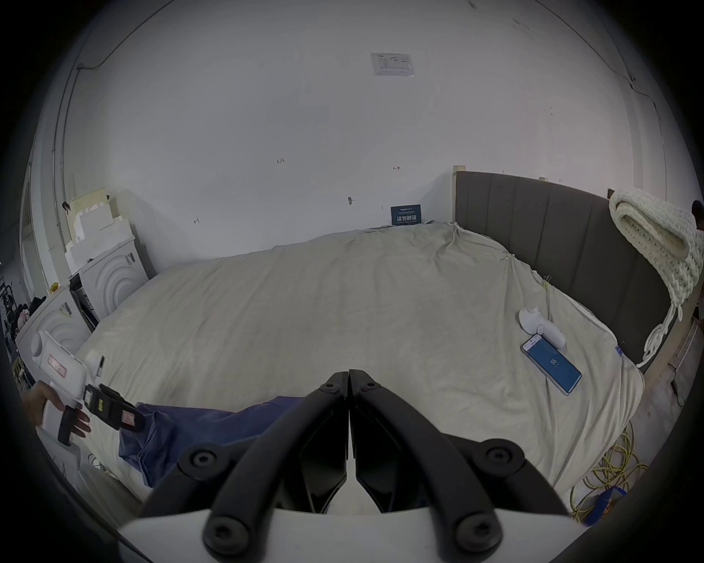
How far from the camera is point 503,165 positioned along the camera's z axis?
0.983m

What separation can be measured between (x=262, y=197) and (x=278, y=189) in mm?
107

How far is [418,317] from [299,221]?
0.910 metres

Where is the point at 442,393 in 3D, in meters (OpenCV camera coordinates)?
(0.149, 0.186, 0.295)

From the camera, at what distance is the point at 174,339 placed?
1.529ft

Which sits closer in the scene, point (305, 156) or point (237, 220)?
point (305, 156)

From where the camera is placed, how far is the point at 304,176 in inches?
39.83

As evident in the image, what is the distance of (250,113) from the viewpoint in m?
0.800

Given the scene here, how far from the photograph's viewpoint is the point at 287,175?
3.280ft

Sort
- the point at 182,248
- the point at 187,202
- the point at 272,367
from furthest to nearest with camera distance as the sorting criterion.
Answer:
the point at 182,248 → the point at 187,202 → the point at 272,367

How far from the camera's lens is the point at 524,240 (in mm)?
533

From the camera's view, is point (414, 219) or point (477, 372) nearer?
point (477, 372)

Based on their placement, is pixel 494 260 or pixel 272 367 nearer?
pixel 272 367

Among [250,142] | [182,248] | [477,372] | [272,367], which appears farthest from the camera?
[182,248]

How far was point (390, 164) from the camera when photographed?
3.289 feet

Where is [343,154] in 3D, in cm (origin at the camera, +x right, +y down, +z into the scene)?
(-5.0, -67.1, 96.9)

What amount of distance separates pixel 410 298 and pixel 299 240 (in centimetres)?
84.8

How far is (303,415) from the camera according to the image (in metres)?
0.064

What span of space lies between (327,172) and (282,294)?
742 millimetres

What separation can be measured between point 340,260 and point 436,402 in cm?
60.5

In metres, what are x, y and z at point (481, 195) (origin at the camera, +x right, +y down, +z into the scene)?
(0.564, -0.378, 0.745)

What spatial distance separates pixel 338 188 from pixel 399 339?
912mm

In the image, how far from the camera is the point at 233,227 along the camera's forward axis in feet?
3.634
